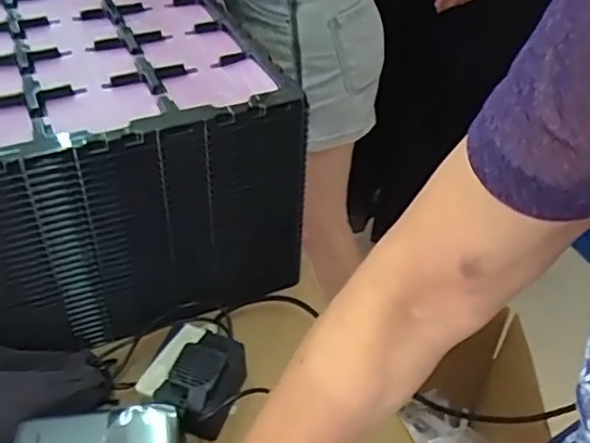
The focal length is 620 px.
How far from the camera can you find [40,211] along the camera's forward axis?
1.603 feet

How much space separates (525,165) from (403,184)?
1235 mm

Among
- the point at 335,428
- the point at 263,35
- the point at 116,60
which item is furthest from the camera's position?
the point at 263,35

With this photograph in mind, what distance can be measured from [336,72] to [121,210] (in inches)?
20.94

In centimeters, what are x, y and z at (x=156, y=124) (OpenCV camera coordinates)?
(-11.2, -7.9, 49.1)

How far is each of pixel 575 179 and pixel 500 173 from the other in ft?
0.112

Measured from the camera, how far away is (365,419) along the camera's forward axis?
0.414m

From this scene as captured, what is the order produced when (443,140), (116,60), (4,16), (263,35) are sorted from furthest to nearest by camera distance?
(443,140) → (263,35) → (4,16) → (116,60)

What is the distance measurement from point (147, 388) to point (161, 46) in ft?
1.102

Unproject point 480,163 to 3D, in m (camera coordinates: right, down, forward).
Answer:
(0.094, -0.030, 0.320)

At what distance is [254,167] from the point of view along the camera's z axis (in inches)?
21.50

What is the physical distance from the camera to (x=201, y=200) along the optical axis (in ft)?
1.798

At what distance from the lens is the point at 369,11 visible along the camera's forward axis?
3.112ft

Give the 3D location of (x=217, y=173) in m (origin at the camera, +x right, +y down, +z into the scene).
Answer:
(-0.068, -0.042, 0.534)

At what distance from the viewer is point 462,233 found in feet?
1.126

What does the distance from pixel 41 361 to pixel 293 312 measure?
0.240 metres

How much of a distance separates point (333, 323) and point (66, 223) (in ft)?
0.814

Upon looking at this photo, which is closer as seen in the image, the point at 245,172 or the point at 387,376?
the point at 387,376

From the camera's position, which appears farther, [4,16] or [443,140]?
[443,140]

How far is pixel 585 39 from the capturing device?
0.256 metres

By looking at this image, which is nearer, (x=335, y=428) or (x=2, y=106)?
(x=335, y=428)

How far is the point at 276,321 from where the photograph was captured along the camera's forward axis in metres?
0.622

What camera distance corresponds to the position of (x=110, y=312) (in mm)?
580
